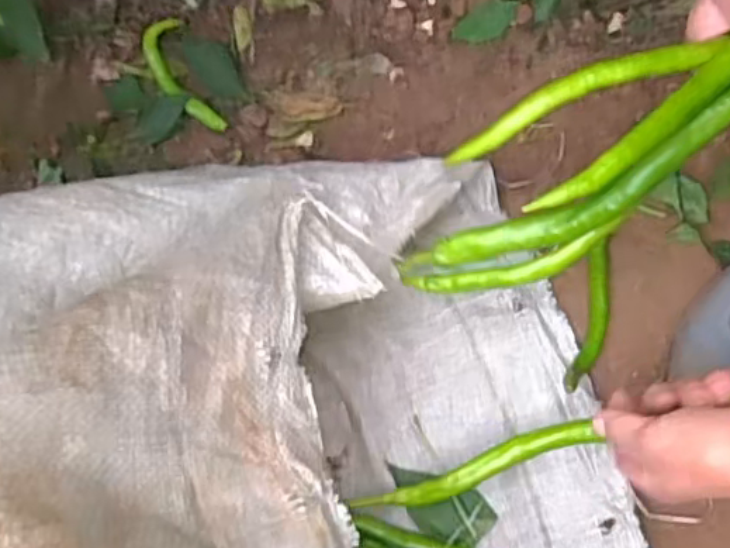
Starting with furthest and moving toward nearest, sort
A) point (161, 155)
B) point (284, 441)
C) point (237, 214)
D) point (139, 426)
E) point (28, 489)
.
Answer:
point (161, 155) > point (237, 214) > point (284, 441) > point (139, 426) > point (28, 489)

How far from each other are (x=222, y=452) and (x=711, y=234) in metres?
0.362

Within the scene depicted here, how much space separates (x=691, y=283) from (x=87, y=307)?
37.3 cm

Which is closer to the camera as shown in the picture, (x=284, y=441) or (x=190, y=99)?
(x=284, y=441)

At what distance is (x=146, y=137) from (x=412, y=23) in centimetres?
23.2

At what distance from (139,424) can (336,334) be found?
215 mm

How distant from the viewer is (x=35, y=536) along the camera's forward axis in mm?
315

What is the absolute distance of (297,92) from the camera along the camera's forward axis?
2.136ft

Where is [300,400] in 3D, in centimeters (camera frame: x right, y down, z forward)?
(-3.2, 6.8, 44.5)

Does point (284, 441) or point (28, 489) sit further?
point (284, 441)

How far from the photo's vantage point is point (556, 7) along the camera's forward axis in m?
0.662

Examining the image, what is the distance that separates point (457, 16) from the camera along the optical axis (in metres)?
0.674

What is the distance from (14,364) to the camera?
1.123 feet

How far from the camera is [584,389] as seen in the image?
0.518 metres

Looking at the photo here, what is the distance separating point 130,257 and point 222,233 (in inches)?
2.07

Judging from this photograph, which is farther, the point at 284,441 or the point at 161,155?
the point at 161,155

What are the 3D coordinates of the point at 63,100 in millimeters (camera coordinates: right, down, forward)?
(-236, -139, 716)

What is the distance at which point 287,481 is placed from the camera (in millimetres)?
418

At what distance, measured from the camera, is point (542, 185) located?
59.4 centimetres

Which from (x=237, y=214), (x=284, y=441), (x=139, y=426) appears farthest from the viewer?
(x=237, y=214)

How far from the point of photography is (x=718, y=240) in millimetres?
543

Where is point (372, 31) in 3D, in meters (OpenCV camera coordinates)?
(0.010, -0.198, 0.688)
